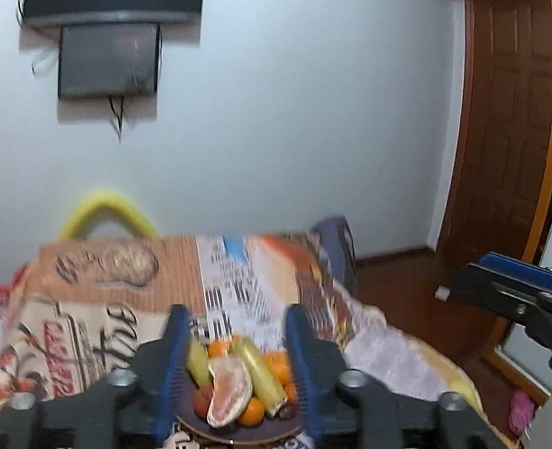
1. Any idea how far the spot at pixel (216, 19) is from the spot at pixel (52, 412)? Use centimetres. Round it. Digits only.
149
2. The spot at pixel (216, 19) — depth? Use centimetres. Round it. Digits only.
122
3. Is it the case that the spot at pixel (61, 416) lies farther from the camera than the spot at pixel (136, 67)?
nope
